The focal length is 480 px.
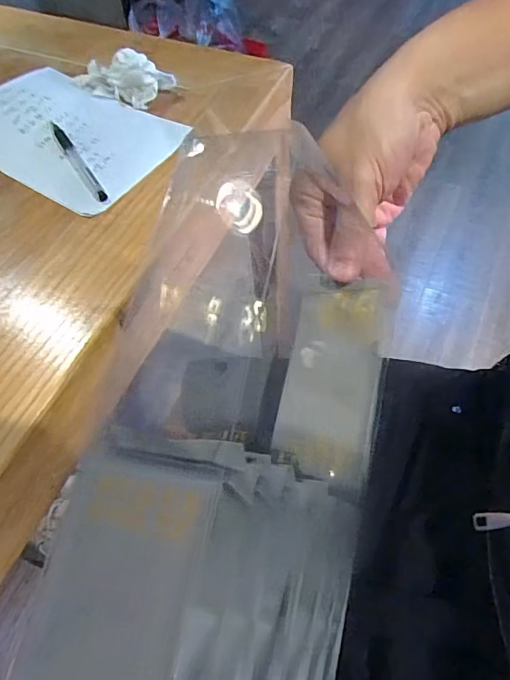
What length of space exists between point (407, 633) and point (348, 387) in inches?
6.73

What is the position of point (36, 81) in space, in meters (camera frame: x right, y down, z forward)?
(-0.234, -0.278, 0.516)

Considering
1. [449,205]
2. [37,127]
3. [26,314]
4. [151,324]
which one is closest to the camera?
[26,314]

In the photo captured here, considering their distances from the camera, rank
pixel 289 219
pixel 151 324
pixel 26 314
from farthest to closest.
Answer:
pixel 151 324, pixel 26 314, pixel 289 219

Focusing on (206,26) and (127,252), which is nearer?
(127,252)

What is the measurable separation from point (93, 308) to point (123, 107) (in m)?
0.267

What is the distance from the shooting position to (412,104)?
286mm

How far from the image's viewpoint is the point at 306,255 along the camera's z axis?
31.4 centimetres

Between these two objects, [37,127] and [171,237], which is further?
[37,127]

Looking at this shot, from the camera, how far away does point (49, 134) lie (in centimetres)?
49.2

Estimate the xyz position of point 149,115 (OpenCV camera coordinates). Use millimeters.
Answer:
(-113, -240, 512)

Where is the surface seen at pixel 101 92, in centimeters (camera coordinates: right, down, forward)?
(-16.8, -27.1, 52.6)

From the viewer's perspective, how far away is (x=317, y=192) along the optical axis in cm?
30.1

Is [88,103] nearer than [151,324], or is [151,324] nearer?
[151,324]

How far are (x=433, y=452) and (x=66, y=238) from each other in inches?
14.15

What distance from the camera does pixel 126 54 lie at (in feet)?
1.650

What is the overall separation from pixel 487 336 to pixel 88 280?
1064mm

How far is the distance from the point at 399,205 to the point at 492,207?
1.265m

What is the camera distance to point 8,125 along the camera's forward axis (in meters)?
0.485

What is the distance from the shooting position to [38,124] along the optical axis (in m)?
0.494

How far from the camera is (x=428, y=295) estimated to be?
126.9cm

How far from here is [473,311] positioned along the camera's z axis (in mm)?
1241

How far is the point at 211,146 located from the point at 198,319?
172 millimetres
